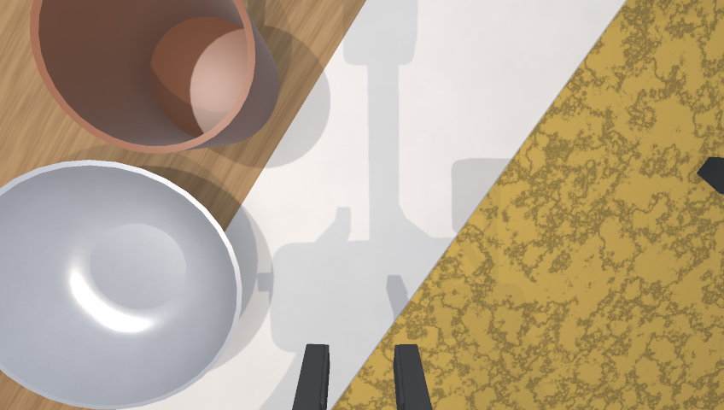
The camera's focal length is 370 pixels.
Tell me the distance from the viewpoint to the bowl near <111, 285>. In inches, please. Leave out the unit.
10.3
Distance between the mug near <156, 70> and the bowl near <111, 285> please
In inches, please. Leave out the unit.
5.9
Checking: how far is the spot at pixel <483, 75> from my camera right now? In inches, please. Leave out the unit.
10.6
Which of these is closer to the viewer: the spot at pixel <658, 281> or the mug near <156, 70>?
mug near <156, 70>
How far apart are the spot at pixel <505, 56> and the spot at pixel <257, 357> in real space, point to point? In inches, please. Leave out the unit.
11.4
